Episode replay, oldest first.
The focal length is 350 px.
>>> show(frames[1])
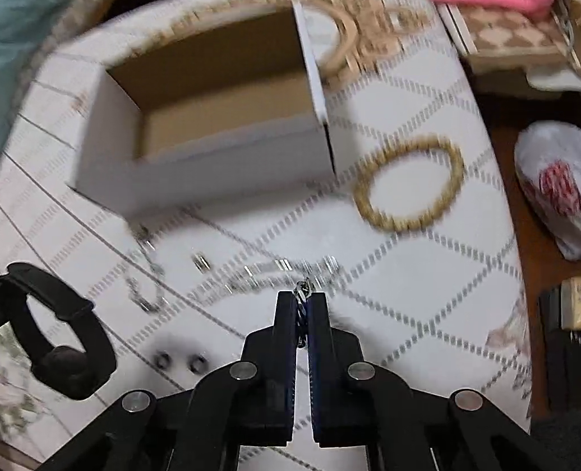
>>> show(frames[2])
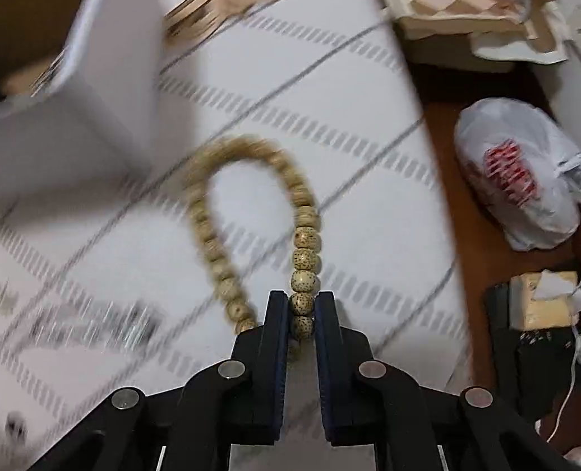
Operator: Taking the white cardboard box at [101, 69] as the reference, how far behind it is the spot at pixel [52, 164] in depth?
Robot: 1 in
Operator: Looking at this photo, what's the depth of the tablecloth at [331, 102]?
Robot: 6 in
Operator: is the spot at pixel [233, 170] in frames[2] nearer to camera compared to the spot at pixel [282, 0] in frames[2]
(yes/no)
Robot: Yes
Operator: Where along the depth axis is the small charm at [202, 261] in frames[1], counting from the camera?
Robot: 10 in
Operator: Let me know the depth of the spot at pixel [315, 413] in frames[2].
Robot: 5 in
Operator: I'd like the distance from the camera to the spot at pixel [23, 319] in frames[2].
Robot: 5 in
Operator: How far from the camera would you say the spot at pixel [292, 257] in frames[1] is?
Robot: 9 in
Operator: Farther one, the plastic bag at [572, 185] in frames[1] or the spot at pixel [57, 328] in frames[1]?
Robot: The plastic bag at [572, 185] in frames[1]
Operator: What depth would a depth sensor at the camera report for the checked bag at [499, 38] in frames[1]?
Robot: 20 in
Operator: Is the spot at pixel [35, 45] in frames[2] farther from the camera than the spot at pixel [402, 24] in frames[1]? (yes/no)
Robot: No
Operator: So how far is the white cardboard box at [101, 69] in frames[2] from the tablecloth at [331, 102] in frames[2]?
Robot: 4 in
